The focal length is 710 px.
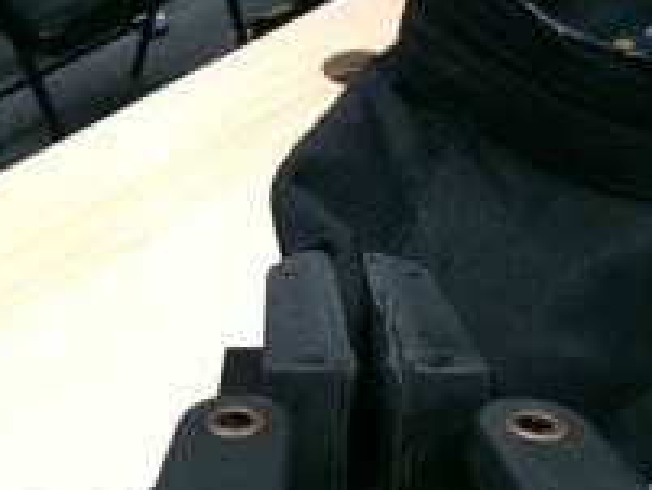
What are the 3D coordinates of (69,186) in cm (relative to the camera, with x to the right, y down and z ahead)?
(-15.4, -3.5, 41.5)

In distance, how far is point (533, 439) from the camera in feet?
0.229

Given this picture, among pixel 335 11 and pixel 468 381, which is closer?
pixel 468 381

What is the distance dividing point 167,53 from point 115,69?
0.136 m

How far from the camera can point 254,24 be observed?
5.507ft

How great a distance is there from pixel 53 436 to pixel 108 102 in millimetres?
1432

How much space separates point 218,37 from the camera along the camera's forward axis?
1.817 meters

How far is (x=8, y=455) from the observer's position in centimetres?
28.6

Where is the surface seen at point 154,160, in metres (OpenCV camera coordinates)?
(-0.107, -0.052, 0.433)

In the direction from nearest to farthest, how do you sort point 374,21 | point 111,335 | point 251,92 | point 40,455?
point 40,455 < point 111,335 < point 251,92 < point 374,21

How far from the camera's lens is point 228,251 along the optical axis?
1.225ft

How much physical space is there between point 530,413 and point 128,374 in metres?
0.269

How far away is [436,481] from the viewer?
0.260 feet

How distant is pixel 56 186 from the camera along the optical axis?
415 mm

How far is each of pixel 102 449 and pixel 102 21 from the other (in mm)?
951

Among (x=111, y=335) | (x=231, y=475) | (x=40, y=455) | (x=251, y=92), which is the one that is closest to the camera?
(x=231, y=475)

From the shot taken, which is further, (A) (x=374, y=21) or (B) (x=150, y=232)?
(A) (x=374, y=21)

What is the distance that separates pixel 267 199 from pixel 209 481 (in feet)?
1.136

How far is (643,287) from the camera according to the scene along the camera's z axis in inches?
7.46

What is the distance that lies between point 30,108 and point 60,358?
56.28 inches

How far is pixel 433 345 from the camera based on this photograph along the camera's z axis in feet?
0.273

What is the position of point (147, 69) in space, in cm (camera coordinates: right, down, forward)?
(-43.6, -42.4, 171.2)

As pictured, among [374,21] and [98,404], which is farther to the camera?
[374,21]
